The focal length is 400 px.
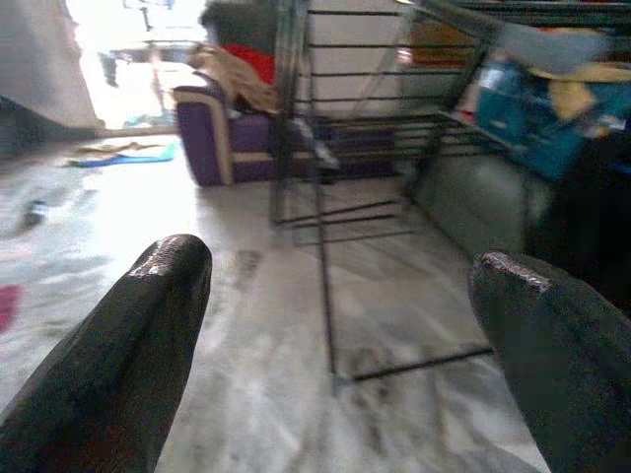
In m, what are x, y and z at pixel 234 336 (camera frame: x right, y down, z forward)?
(-0.242, 0.287, 1.124)

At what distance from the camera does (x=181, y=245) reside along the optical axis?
0.089 meters

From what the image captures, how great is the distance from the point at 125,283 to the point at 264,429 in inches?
36.62

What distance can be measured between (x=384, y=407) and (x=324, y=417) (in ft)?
0.472

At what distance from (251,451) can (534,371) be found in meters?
0.910

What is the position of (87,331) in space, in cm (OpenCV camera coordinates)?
(-3.7, 1.5, 6.2)

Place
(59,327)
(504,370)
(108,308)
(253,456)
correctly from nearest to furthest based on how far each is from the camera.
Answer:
(108,308)
(504,370)
(253,456)
(59,327)

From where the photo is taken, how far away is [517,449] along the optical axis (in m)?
0.869

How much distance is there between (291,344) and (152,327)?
1.077 metres

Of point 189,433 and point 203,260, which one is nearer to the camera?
point 203,260

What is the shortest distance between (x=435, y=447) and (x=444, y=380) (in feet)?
0.600

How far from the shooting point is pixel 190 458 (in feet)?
2.741

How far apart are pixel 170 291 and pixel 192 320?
0.047ft

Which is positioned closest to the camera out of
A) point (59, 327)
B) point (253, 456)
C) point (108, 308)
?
point (108, 308)

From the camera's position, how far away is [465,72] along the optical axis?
1.205m

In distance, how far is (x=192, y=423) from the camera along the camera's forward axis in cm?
90.1

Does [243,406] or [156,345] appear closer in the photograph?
[156,345]

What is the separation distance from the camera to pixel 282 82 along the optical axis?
1.079 metres

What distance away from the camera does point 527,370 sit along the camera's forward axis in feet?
0.259

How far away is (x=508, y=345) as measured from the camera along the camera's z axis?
8.5 cm

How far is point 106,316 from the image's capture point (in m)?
0.065

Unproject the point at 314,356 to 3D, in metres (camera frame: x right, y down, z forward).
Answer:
(-0.015, 0.325, 1.068)

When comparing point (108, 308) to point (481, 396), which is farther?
point (481, 396)
